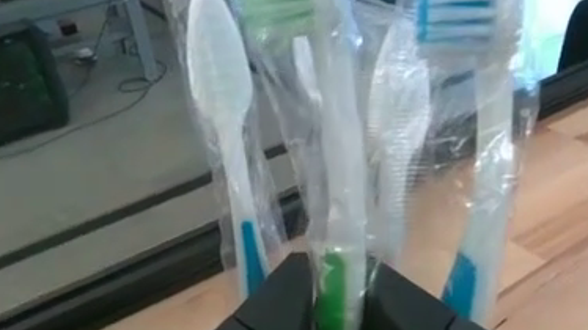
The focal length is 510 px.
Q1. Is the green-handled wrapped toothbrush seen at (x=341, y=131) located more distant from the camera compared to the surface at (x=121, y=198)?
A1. Nope

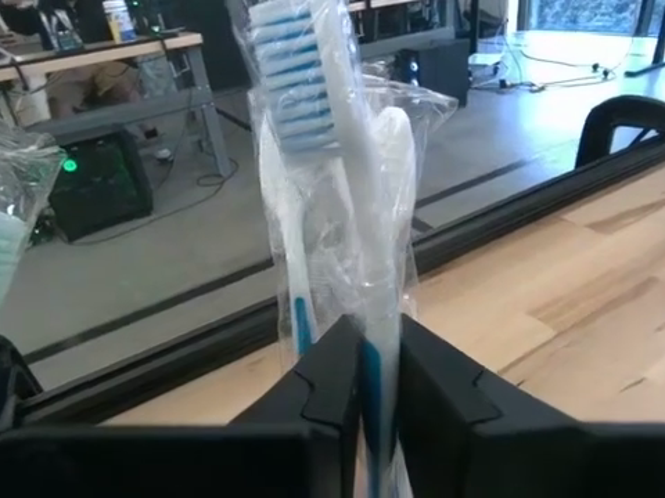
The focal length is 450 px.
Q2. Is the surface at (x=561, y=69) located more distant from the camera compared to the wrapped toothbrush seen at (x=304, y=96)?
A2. Yep

